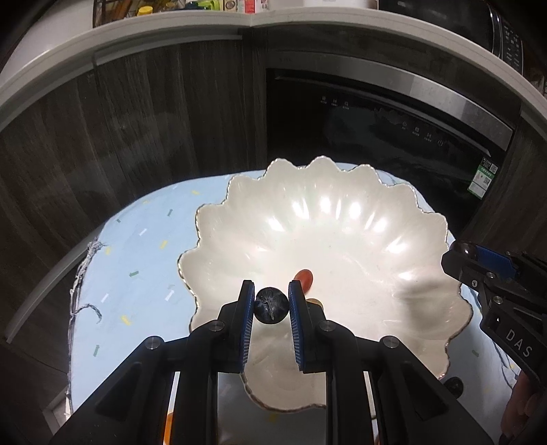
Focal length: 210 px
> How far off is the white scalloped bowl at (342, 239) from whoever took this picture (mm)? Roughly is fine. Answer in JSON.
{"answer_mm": 252}
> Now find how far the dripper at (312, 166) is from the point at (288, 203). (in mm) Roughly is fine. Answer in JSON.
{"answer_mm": null}
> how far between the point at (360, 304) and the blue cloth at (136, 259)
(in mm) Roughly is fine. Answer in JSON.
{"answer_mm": 276}
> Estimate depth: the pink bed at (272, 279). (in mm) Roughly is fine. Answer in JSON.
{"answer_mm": null}
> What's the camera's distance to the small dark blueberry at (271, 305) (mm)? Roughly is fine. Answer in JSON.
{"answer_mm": 111}
